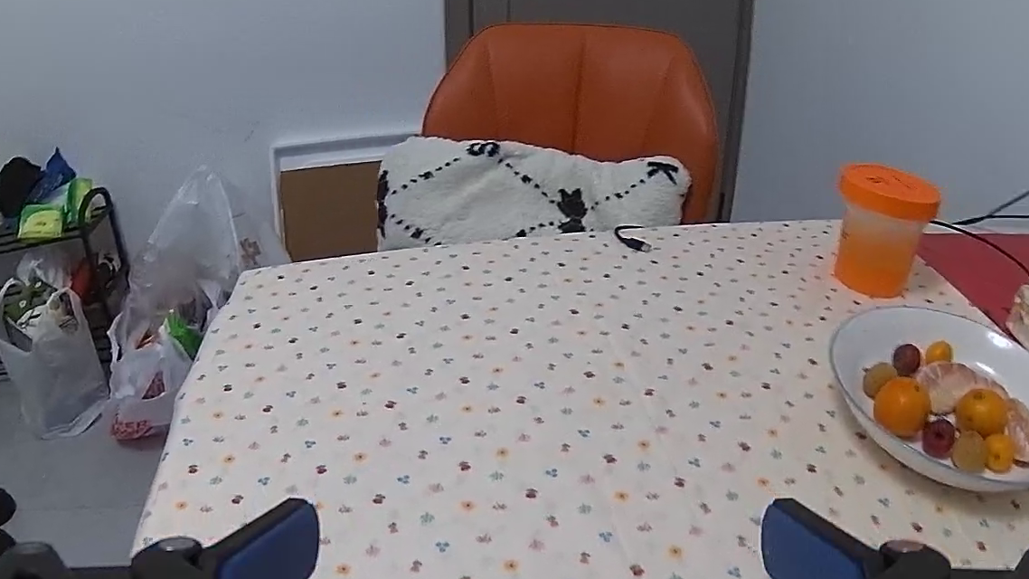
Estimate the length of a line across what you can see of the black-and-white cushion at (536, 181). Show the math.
True size ≈ 47.2 cm
Edges: (378, 194), (684, 169)
Apparent size = √((684 - 378)² + (194 - 169)²) = 307 px
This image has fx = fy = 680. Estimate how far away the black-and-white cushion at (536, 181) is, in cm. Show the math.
Depth = focal length × true size / apparent size = 680 × 47.2 / 307 = 104.5 cm
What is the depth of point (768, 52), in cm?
173.0
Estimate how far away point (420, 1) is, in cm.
158.7
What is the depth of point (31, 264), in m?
1.47
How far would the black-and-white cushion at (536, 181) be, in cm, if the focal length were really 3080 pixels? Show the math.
Depth = focal length × true size / apparent size = 3080 × 47.2 / 307 = 473.5 cm
